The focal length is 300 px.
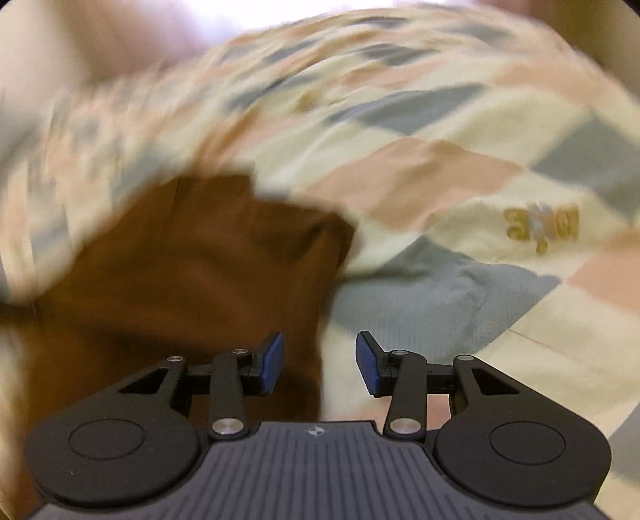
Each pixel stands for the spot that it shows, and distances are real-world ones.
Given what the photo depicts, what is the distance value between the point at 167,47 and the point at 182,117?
1385mm

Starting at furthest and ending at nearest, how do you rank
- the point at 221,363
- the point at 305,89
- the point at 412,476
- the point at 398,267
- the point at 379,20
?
1. the point at 379,20
2. the point at 305,89
3. the point at 398,267
4. the point at 221,363
5. the point at 412,476

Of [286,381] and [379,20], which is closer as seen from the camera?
[286,381]

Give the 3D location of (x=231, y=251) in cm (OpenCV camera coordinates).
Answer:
(-7.9, -2.0, 25.8)

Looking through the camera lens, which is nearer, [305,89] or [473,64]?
[473,64]

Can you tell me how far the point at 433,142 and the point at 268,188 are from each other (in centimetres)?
17.9

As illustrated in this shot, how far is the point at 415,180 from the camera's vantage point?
26.3 cm

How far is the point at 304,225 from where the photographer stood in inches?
9.54

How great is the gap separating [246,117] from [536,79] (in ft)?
1.338

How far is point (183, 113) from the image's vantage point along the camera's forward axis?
1.568 ft

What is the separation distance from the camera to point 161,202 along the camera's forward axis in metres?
0.324

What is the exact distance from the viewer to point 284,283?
0.228m

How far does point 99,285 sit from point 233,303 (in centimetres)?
19.1

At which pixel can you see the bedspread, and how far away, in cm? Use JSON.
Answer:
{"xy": [460, 168], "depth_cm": 25.5}

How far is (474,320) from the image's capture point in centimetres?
18.9

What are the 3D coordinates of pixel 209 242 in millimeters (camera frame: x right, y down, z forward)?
(-107, -29, 274)

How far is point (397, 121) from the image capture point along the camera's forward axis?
306 millimetres

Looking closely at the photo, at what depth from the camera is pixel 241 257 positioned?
253mm
